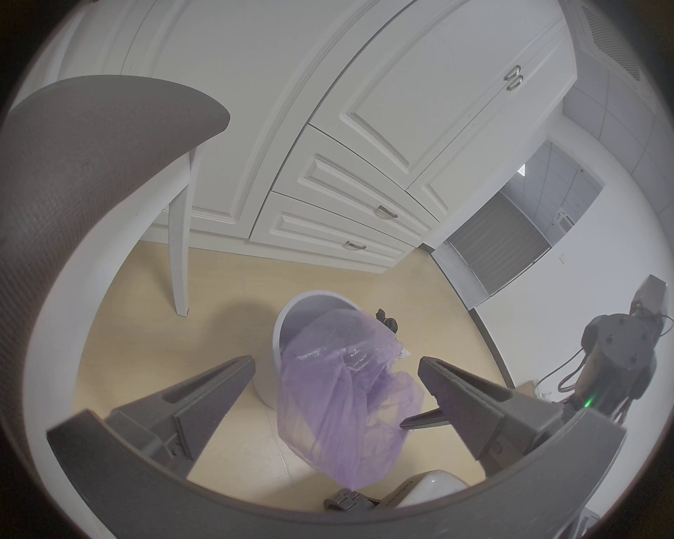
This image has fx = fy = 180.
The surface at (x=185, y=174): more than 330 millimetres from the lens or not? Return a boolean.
false

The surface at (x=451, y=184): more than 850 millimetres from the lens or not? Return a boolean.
false

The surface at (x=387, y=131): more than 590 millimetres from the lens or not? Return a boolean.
false

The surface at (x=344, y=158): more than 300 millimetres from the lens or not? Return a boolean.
true

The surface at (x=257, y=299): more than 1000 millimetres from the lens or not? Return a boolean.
false

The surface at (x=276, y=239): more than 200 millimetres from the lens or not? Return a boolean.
true

